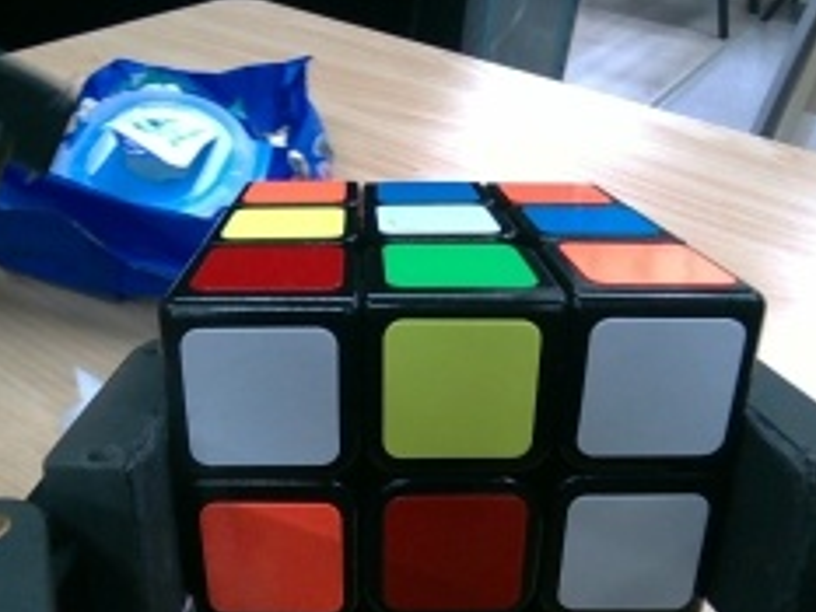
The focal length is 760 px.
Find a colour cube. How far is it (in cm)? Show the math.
Location: (460, 347)
Edge pixels: (173, 454), (730, 466)
Size in the image = √((730 - 173)² + (466 - 454)²) = 557 px
Actual size ≈ 5.3 cm
Distance from the camera = focal length · actual size / size in the image = 760 · 5.3 / 557 = 7.2 cm
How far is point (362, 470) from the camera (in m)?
0.072
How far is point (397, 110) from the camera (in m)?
0.466
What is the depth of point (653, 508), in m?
0.074
